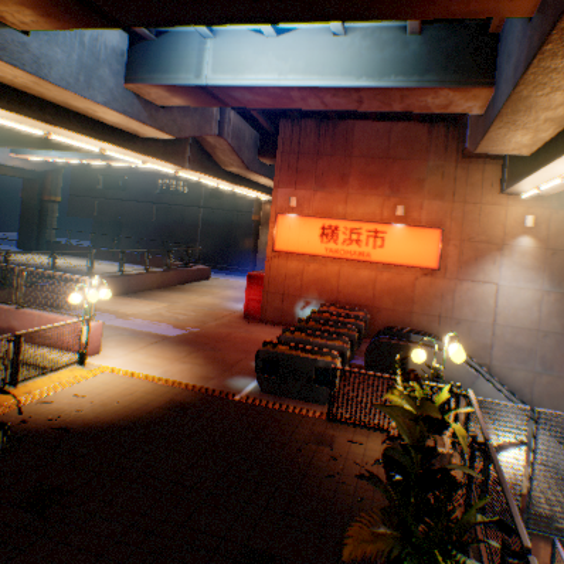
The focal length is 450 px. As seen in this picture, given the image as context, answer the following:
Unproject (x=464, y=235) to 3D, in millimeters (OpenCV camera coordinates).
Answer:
(6980, -1843, 17227)

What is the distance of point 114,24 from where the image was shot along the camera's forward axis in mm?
8296

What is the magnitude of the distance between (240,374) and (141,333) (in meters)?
4.95

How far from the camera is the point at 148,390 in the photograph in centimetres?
1096

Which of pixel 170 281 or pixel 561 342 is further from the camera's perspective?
pixel 170 281

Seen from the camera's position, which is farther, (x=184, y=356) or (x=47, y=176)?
(x=47, y=176)

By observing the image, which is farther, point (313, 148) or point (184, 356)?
point (313, 148)

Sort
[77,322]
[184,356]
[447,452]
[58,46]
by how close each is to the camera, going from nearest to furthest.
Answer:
[447,452] < [58,46] < [77,322] < [184,356]

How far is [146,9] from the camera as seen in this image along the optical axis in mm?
7497

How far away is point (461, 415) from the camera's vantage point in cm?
1136

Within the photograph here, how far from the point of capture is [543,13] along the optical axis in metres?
5.62

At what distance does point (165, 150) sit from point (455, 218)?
11583mm

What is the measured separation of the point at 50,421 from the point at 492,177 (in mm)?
15998

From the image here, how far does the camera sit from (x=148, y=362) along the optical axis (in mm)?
12990

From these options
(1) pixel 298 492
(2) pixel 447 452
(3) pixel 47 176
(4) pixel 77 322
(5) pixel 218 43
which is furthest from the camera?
(3) pixel 47 176

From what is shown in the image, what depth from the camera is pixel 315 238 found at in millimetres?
18676

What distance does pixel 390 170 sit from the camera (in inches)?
700

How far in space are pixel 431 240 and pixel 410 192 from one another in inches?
81.8

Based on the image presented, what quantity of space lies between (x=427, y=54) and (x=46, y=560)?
11.3m

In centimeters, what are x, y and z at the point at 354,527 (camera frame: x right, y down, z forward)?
(80, 265, 532)

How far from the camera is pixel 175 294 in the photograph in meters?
24.8

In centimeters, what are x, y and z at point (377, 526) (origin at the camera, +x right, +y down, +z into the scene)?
(104, 260, 525)

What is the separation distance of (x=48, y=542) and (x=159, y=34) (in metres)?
11.6
